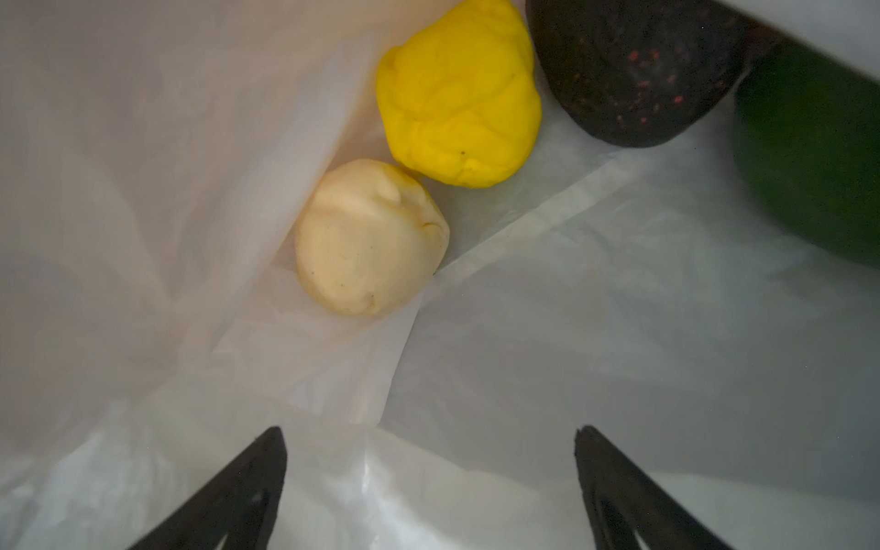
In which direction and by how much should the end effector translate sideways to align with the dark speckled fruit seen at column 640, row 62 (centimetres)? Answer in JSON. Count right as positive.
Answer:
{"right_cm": 7.0}
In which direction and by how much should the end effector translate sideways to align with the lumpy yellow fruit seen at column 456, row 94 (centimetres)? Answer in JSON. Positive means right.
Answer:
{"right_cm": 0.9}
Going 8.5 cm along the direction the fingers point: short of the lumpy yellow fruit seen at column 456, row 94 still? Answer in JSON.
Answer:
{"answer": false}
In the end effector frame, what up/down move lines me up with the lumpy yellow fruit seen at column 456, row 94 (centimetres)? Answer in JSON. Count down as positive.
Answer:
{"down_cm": -9.1}
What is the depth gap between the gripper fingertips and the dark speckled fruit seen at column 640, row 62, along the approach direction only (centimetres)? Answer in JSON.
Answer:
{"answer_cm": 6.0}
